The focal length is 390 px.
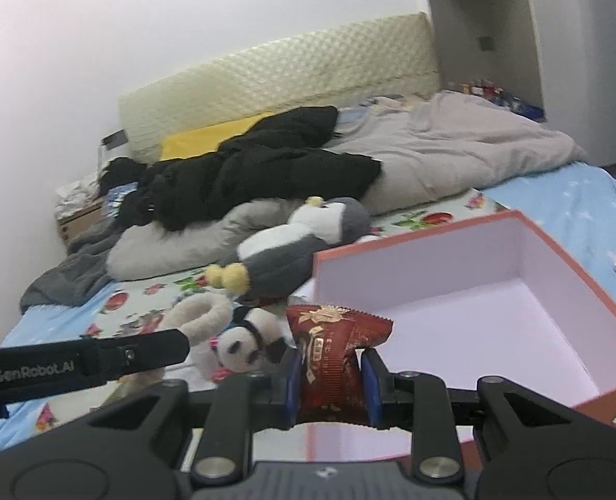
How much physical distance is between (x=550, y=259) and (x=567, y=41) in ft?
6.082

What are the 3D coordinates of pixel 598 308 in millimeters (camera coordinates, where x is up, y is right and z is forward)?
(-56, 296, 305)

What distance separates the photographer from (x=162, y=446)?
7.2cm

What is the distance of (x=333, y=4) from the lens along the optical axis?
184.1 centimetres

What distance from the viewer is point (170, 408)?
83 mm

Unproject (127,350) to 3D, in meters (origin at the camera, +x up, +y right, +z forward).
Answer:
(-0.041, -0.075, 0.143)

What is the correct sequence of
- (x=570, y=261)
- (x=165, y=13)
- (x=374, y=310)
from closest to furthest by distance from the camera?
(x=570, y=261), (x=374, y=310), (x=165, y=13)

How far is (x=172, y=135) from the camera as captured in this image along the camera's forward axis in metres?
2.012

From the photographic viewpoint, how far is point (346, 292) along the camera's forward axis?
560 mm

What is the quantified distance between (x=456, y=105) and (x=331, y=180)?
764mm

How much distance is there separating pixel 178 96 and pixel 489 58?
1.819m

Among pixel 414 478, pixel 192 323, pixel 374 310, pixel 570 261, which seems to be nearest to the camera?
pixel 414 478

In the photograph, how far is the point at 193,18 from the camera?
6.021 ft

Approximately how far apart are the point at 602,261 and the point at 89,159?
2.481 meters

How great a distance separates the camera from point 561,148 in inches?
34.18

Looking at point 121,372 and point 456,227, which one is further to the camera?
point 456,227

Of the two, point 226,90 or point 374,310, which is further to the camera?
point 226,90

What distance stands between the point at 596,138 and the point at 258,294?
7.216 ft

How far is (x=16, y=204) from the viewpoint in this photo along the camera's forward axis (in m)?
1.504

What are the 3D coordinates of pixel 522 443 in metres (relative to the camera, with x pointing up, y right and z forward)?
(-0.038, 0.042, 0.059)

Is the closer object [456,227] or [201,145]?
[456,227]

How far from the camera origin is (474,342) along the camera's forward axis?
0.451 meters

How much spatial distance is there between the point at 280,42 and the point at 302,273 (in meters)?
1.708
